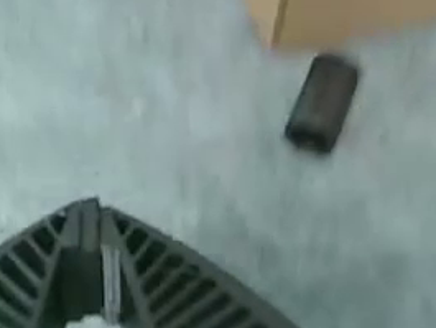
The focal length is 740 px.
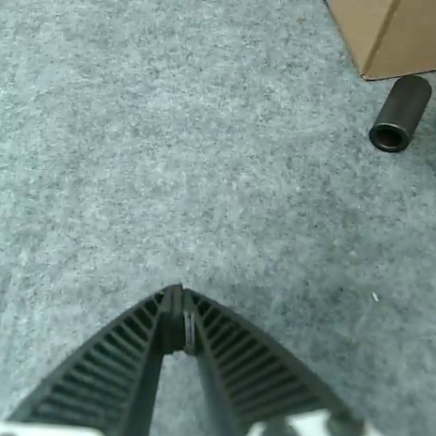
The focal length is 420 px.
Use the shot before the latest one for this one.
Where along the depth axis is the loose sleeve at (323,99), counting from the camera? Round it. 0.26 m.
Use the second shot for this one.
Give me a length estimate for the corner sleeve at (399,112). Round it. 0.04 m.
